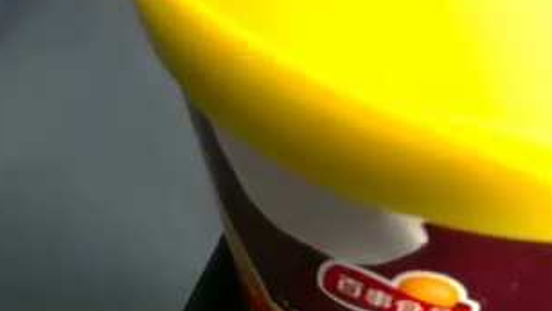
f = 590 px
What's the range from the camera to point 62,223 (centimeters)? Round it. around 27 cm
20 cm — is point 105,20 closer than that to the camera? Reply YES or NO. NO
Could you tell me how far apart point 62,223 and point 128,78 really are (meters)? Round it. around 0.09 m
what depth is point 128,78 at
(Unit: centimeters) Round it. around 33 cm
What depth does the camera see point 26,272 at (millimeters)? around 257 mm
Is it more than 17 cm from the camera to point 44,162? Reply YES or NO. YES
